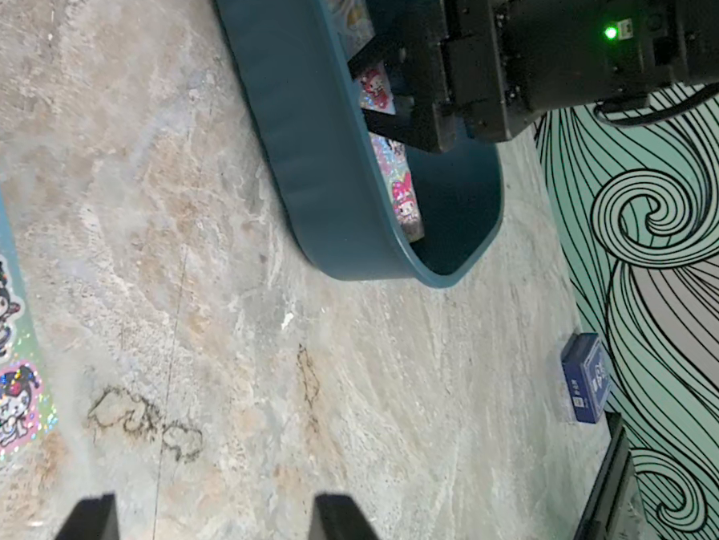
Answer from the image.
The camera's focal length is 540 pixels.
[request] From the camera's point of view, is the spot at pixel 567,417 or the spot at pixel 427,62 farther away?
[reply] The spot at pixel 567,417.
[request] How far apart are the spot at pixel 427,62 and the spot at pixel 567,417 in real space, point to point? No need to be exact. Spell it out.
[reply] Forty-seven centimetres.
[request] How far is the spot at pixel 216,479 from where the picture was taken? No need to be exact. Spell it out.
[reply] Twenty-three centimetres.
[request] camera to the spot at pixel 279,184 distance pls
No need to be exact. Spell it out.
[reply] Twenty-eight centimetres.
[request] How much greater is the camera distance to the spot at pixel 640,399 than to the spot at pixel 224,427? No need to be exact. Spell it out.
[reply] Fifty-eight centimetres.
